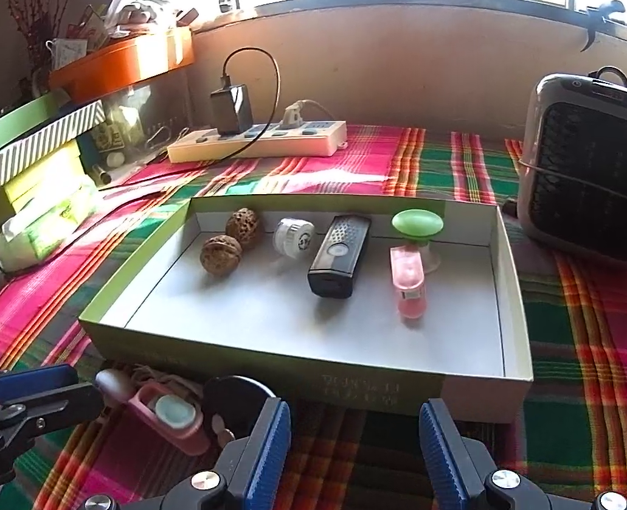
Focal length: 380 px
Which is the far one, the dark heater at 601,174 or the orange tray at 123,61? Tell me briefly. The orange tray lies farther out.
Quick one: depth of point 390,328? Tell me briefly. Approximately 7.8 inches.
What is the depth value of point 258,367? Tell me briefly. About 6.2 inches from the camera.
